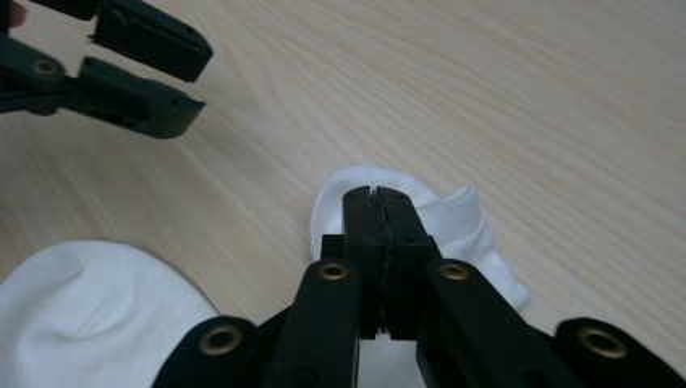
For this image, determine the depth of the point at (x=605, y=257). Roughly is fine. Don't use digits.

Seven inches

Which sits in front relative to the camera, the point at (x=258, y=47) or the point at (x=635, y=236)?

The point at (x=635, y=236)

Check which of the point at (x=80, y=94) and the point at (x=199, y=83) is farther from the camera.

The point at (x=199, y=83)

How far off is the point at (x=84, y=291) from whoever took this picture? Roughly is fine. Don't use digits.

Six inches

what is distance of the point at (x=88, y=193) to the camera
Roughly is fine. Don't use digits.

Seven inches

